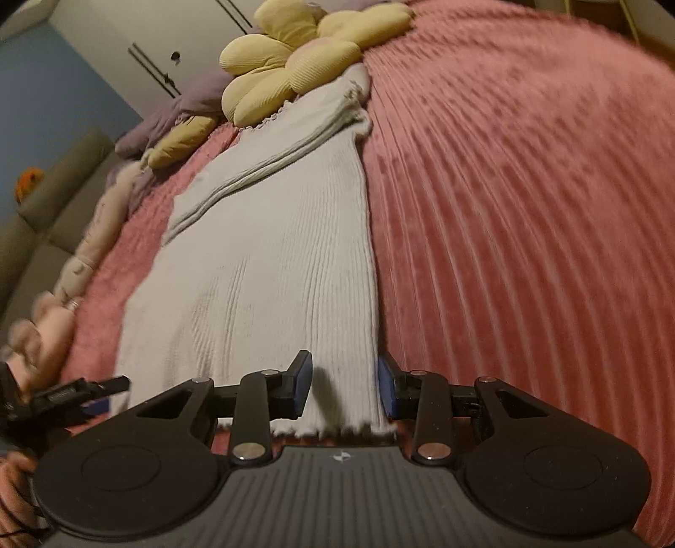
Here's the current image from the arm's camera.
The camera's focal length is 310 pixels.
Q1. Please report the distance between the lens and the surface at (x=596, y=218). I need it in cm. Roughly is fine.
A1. 13 centimetres, roughly.

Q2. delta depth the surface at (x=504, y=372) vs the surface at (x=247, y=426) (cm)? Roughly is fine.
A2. That's about 6 centimetres.

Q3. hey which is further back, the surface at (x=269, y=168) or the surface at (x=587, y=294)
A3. Probably the surface at (x=269, y=168).

